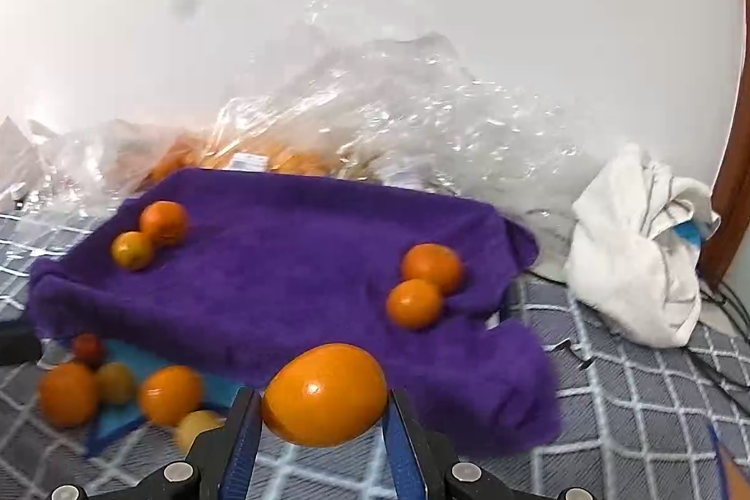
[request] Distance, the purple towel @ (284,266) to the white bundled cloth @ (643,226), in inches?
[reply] Close to 12 in.
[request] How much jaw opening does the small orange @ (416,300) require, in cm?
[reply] That'd be about 3 cm.
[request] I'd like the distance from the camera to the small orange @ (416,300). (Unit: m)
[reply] Looks like 0.23 m.
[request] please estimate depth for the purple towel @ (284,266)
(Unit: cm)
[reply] The camera is 30 cm from the purple towel @ (284,266).
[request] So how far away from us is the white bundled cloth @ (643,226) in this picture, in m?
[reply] 0.22 m.
